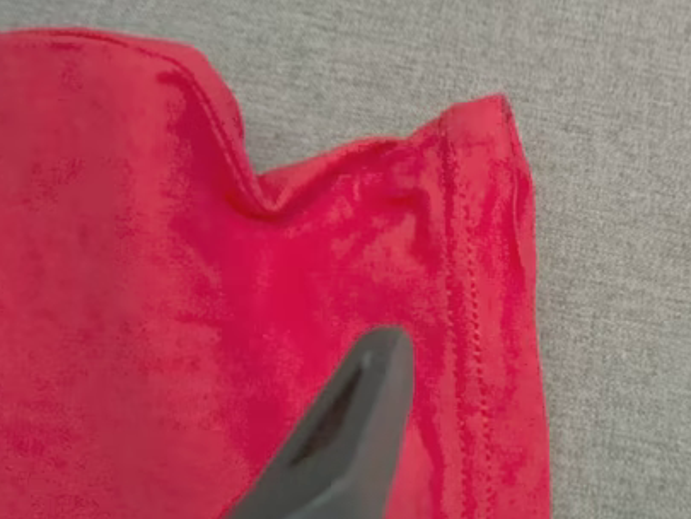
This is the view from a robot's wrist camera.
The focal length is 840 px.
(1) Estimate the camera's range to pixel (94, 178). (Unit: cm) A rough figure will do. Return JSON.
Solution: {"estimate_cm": 19}
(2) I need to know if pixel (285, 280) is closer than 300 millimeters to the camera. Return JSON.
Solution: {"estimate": true}
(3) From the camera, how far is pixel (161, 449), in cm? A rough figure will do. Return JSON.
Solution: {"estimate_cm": 18}
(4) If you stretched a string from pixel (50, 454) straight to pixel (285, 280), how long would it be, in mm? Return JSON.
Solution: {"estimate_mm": 57}
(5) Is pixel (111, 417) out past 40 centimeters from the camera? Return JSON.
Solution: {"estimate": false}
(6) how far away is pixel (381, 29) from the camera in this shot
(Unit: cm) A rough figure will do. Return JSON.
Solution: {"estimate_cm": 23}
